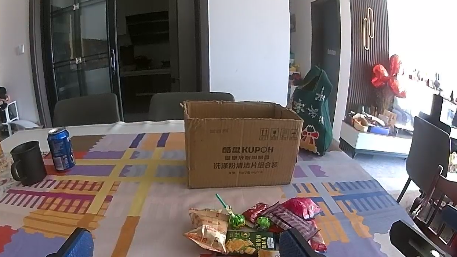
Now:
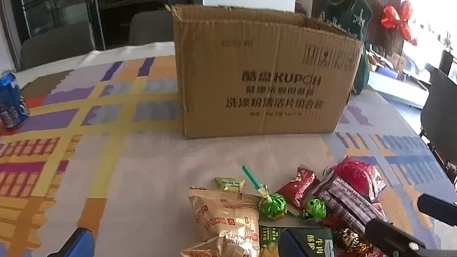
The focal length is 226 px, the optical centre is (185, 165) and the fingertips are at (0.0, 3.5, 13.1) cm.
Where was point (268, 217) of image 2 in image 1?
[233, 226]
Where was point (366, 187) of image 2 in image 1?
[301, 211]
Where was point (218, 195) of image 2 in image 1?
[205, 213]
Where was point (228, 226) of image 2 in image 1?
[207, 223]
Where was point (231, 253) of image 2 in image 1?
[209, 235]
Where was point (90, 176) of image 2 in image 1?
[128, 205]
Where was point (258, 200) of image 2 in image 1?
[228, 217]
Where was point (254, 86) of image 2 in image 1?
[229, 155]
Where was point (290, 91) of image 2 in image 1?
[253, 158]
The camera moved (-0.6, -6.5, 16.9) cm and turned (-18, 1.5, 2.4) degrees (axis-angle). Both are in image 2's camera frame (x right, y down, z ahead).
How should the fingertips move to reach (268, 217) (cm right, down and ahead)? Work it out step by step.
In image 1: (233, 226)
Lens distortion: small
Without the rotation = (233, 226) rotated by (18, -1.5, -2.4) degrees = (226, 152)
Disparity in y = 152 - 217 = -65 px
Pixels from centre = 152 - 165 = -13 px
Depth = (focal length × move down - pixels from centre × move ahead) / disparity = (226 × (-6.5) - (-13) × 16.9) / (-65) = (-1469 - (-219.7)) / (-65) = -1249.3 / (-65) = 19.2 cm
Right of the camera ≈ 7.5 cm
Down from the camera ≈ 4.8 cm
Offset = (right, down, depth) - fingertips = (7.5, 4.8, 19.2) - (0.0, 3.5, 13.1) = (7.5, 1.3, 6.1) cm
Between the fingers? no
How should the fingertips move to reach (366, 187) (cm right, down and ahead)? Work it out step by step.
In image 1: (301, 211)
Lens distortion: too large to triangulate
Depth by eye ≈ 18.8 cm
Right of the camera ≈ 19.7 cm
Down from the camera ≈ 2.4 cm
Offset = (right, down, depth) - fingertips = (19.7, 2.4, 18.8) - (0.0, 3.5, 13.1) = (19.7, -1.1, 5.7) cm
Between the fingers? no
